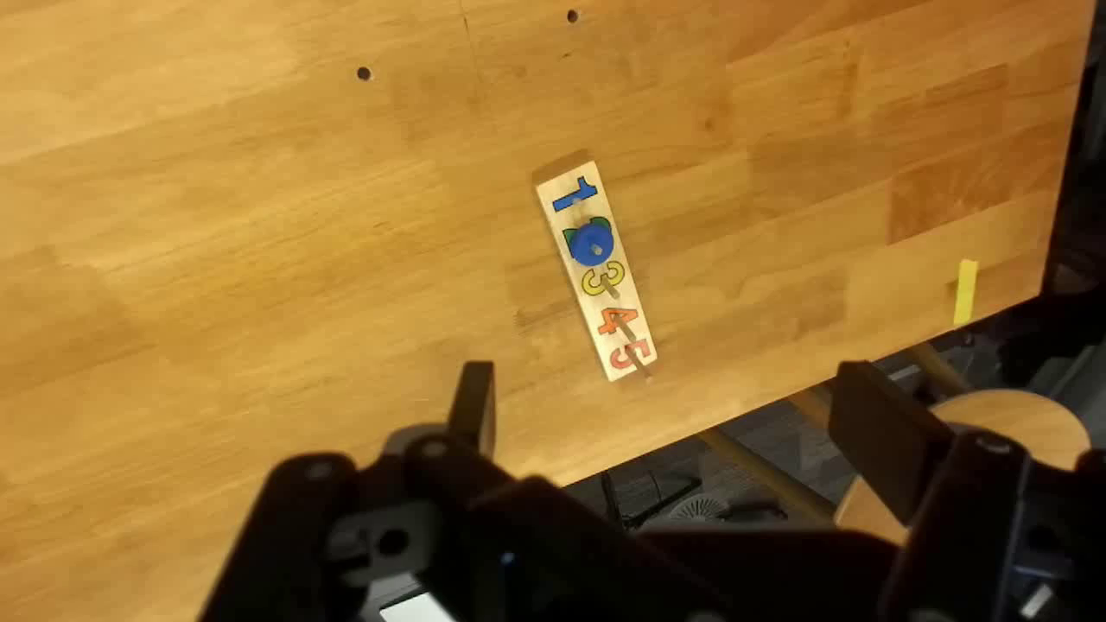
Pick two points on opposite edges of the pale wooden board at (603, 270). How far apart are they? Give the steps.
Physical size ~ 5.5 cm
Edges: (571, 282), (628, 261)
Size in pixels = sqrt((628 - 571)**2 + (282 - 261)**2) = 61 px
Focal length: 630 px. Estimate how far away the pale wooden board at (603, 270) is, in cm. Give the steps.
Distance from the camera = focal length * physical size / size in pixels = 630 * 5.5 / 61 = 56.8 cm
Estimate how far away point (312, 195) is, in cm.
47.5
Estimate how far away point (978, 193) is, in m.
0.653
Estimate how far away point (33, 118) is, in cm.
40.9
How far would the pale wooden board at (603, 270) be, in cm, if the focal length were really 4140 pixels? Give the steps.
Distance from the camera = focal length * physical size / size in pixels = 4140 * 5.5 / 61 = 373.3 cm
